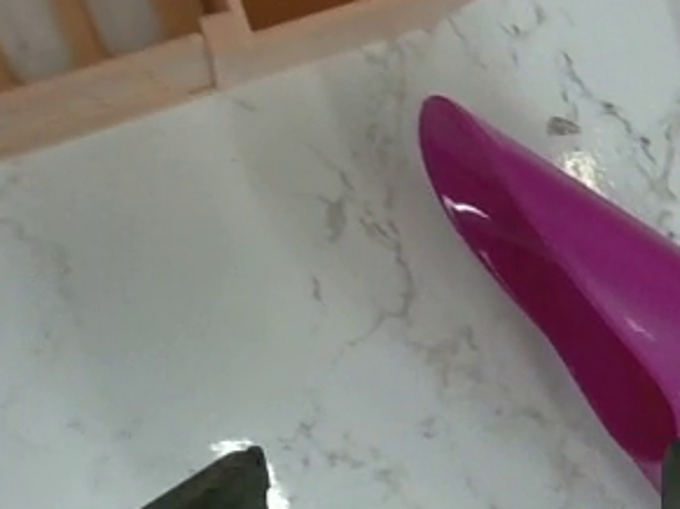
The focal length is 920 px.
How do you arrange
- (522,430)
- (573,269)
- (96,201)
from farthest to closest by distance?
1. (522,430)
2. (96,201)
3. (573,269)

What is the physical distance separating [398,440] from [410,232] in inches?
2.51

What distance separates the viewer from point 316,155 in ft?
0.88

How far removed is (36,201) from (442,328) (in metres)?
0.12

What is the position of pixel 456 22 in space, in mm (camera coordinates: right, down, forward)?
(34, -66, 268)

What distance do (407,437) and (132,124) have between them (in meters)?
0.12

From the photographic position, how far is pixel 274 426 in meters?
0.27

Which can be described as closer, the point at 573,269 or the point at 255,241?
the point at 573,269

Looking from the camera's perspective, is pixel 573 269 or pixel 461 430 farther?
pixel 461 430

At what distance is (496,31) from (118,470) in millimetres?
167

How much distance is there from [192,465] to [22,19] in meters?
0.13

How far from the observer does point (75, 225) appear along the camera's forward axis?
0.859 ft

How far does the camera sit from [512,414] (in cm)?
28.1

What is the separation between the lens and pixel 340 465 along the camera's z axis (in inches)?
10.90

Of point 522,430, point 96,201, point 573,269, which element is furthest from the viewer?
point 522,430

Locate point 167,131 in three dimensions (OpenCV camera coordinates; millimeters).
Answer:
(-46, -32, 262)

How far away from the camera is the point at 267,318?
27.0cm

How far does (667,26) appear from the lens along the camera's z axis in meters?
0.28

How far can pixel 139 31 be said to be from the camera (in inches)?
10.09

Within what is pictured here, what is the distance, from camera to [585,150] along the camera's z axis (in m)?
0.28

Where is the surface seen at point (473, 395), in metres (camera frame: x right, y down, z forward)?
(0.041, 0.044, 0.280)

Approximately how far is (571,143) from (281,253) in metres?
0.09
